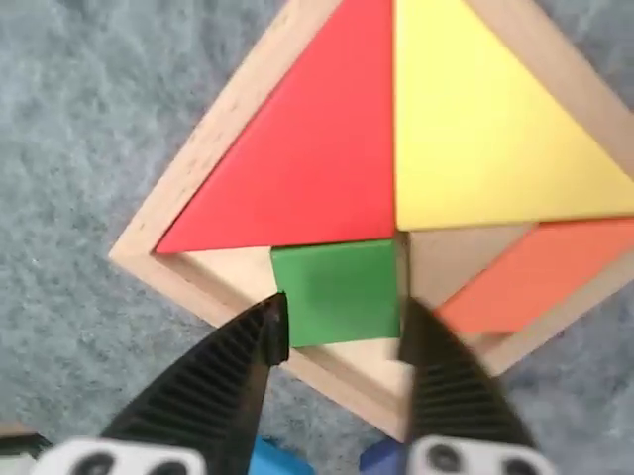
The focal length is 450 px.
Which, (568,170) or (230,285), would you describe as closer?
(568,170)

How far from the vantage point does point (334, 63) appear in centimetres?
10.9

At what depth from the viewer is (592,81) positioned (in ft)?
0.36

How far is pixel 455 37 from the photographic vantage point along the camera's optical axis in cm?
10.6

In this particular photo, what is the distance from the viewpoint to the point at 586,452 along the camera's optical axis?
178 mm

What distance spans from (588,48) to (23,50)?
144 mm

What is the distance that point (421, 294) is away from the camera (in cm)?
13.9

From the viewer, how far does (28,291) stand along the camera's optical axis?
151 mm

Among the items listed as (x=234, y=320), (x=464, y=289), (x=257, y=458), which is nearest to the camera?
(x=234, y=320)

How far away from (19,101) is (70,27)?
26 mm

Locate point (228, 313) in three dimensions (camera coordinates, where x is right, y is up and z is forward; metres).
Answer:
(-0.027, -0.026, 0.144)

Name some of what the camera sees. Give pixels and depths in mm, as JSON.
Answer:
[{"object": "wooden tray", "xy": [233, 119], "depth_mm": 116}, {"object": "green square", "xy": [337, 291], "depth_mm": 136}]

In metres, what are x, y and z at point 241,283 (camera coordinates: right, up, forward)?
(-0.023, -0.017, 0.145)

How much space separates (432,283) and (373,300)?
0.02 metres

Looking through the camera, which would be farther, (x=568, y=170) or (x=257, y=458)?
(x=257, y=458)

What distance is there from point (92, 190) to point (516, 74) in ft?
0.39

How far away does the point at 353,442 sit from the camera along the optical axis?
0.18 m

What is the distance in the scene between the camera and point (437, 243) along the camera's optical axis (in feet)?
0.43
